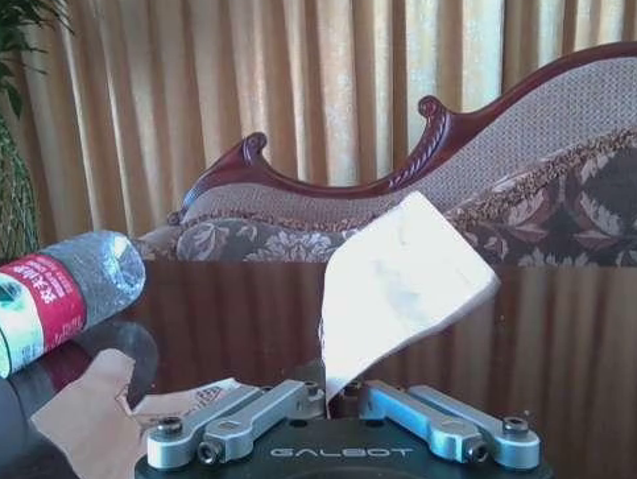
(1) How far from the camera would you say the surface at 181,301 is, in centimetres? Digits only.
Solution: 40.9
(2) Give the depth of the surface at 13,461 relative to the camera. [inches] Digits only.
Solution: 8.8
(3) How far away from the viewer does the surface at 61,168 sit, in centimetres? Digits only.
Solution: 247.7
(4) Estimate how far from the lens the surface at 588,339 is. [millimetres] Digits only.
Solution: 310
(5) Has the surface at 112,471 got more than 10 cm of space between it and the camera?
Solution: Yes
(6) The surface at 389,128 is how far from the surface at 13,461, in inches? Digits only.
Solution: 79.4
